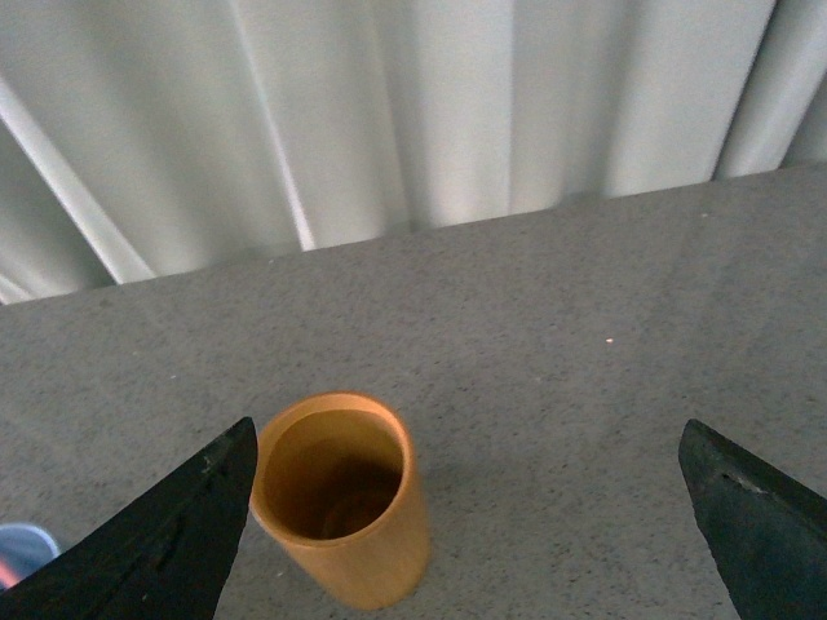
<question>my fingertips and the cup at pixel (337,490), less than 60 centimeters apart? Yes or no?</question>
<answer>Yes.</answer>
